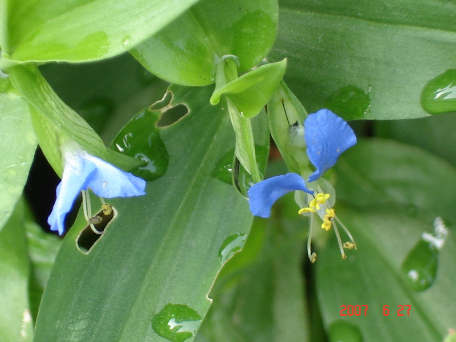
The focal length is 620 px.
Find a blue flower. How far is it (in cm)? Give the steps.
Location: (322, 158)
Endpoints: (308, 257), (336, 116)
Apparent span = √((336 − 308)² + (257 − 116)²) = 144 px
True span ≈ 2.4 cm
Distance from the camera = focal length × true span ÷ apparent span = 620 × 2.4 ÷ 144 = 10.3 cm
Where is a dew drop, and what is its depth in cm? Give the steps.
Location: (144, 144)
Endpoints: (135, 116), (153, 179)
Apparent span = √((153 − 135)² + (179 − 116)²) = 66 px
True span ≈ 1.3 cm
Distance from the camera = focal length × true span ÷ apparent span = 620 × 1.3 ÷ 66 = 12.2 cm
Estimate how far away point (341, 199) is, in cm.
15.6
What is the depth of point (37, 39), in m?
0.100
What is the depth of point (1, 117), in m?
0.113
